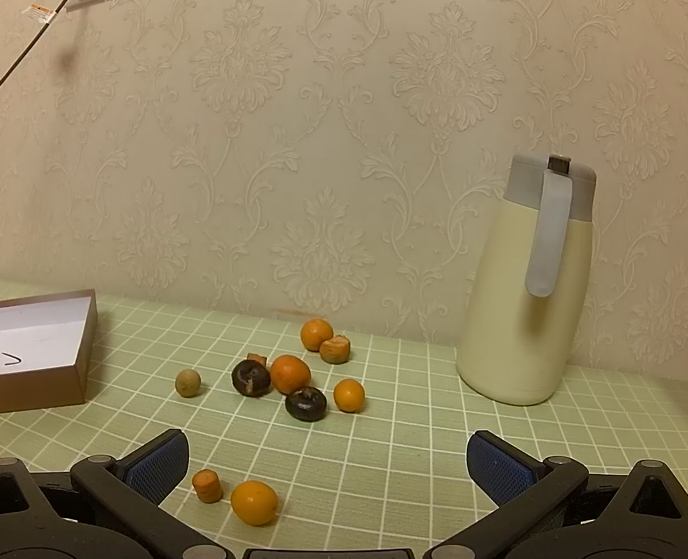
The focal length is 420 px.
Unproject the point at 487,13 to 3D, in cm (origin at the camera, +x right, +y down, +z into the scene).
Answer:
(17.9, -33.7, 43.3)

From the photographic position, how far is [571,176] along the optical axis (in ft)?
1.18

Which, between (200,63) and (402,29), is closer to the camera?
(402,29)

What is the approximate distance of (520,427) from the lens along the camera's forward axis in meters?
0.40

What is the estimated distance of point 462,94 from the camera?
0.47 meters

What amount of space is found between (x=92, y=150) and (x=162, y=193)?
0.496 feet

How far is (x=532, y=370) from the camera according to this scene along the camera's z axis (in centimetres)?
41.1

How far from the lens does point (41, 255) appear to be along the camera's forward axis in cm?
62.5

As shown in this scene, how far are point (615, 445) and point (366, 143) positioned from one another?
17.99 inches

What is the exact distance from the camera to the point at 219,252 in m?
0.58

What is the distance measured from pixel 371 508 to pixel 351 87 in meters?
0.46

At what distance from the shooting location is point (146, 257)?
0.60 m

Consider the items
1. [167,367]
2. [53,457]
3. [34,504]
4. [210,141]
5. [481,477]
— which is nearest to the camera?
[34,504]

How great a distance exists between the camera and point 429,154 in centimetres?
50.3

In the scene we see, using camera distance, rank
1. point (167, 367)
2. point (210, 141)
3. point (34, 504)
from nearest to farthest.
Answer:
point (34, 504)
point (167, 367)
point (210, 141)

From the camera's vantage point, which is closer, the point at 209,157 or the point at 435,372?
the point at 435,372

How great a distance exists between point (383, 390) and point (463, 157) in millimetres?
295

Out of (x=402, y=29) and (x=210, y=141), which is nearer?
(x=402, y=29)

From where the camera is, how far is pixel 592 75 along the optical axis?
43.4 centimetres

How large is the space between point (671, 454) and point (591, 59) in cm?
48.9

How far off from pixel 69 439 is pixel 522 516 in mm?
386

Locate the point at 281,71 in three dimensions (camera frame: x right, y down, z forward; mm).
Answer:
(-76, -268, 493)

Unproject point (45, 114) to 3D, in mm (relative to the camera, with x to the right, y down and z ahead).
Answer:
(-487, -294, 542)
